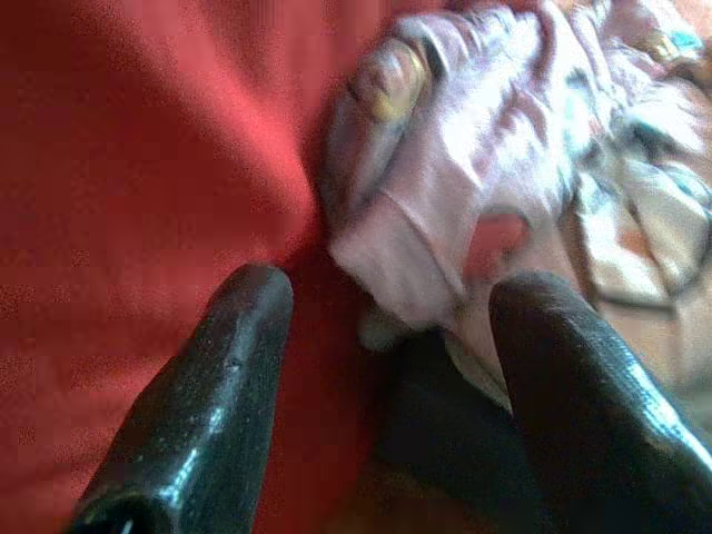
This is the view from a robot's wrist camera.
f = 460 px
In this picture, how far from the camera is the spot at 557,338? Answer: 7.4 centimetres, roughly.
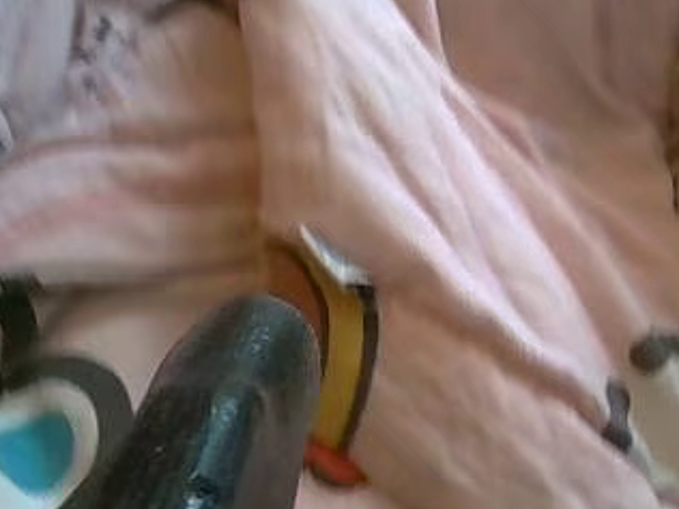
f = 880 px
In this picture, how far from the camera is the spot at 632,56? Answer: 32.7 centimetres, roughly.
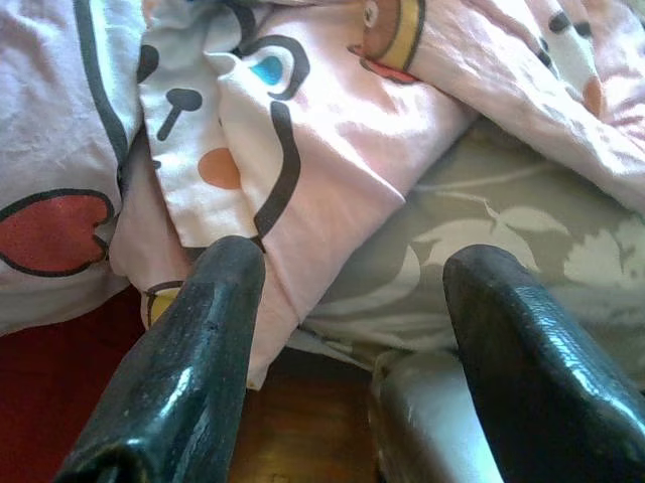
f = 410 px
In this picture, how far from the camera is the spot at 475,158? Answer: 24.5 centimetres, roughly.
